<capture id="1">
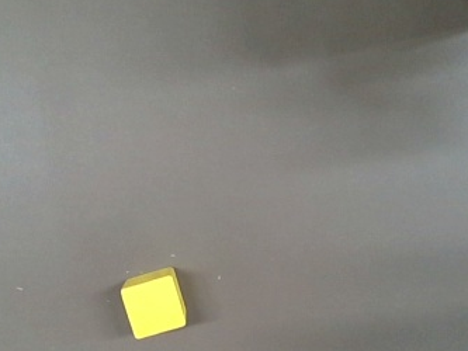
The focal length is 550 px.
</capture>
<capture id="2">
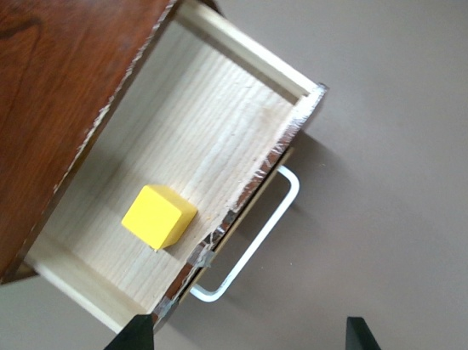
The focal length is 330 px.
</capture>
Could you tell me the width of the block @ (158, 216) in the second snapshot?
Around 6.1 cm.
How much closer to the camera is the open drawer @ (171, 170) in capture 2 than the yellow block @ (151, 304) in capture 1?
11.0 cm.
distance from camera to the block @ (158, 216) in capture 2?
Around 33.1 cm.
